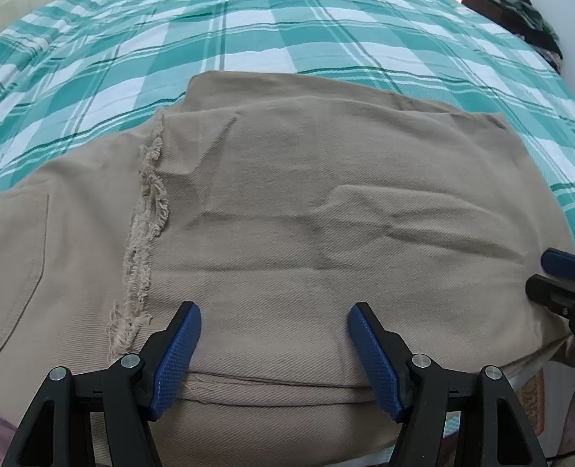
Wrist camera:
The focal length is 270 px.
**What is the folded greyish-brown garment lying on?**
It is lying on a checked cloth.

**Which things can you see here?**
Folded garment, checked cloth, gripper fingers

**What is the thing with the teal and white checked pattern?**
A checked cloth

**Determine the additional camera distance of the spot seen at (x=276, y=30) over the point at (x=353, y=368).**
20.3 centimeters

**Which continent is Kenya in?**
Kenya is in Africa.

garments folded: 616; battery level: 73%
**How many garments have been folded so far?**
616 garments have been folded so far.

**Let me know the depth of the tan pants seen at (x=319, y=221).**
12.8 centimeters

